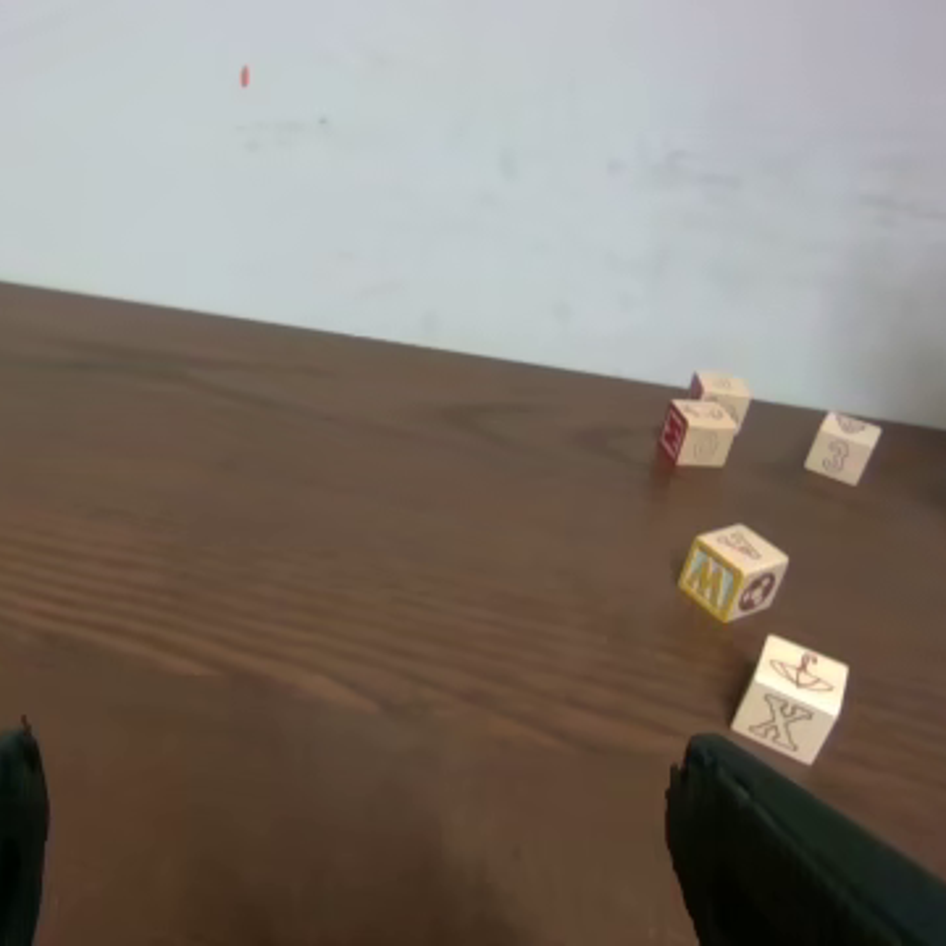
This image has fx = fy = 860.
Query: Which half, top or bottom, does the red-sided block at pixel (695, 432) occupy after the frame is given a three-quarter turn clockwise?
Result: Top
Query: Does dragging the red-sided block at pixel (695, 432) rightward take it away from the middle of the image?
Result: Yes
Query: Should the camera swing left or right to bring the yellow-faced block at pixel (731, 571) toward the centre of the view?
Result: Right
